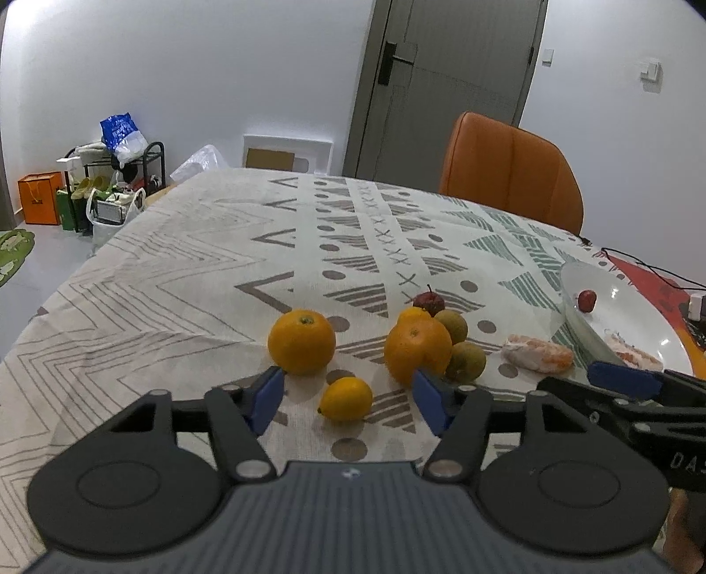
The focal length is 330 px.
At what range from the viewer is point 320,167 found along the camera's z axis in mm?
1622

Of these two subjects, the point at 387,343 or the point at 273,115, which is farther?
the point at 273,115

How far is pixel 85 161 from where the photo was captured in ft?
4.219

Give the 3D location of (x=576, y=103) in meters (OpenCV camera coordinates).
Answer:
(1.015, -0.859, 1.025)

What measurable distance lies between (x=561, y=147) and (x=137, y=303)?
1.638 metres

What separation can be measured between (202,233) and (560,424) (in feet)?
1.044

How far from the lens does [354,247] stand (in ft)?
1.037

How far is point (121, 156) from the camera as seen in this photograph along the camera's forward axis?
126.5cm

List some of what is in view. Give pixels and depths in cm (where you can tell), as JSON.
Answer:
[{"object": "orange chair", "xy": [512, 175], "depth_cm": 76.4}, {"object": "small red fruit", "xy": [429, 301], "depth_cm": 24.4}, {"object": "small yellow citrus", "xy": [347, 398], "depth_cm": 16.6}, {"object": "black cable", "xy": [644, 265]}]

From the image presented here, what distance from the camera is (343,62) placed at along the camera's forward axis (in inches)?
51.66

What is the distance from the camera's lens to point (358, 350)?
21.9 centimetres

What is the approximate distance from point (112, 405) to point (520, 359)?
278 mm

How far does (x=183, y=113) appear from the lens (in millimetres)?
1386

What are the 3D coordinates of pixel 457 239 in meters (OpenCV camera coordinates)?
(0.131, -0.067, 0.383)

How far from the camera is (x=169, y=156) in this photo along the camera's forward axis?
1.512m

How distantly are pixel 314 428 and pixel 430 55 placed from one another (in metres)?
1.746

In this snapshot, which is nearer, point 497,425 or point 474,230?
point 497,425
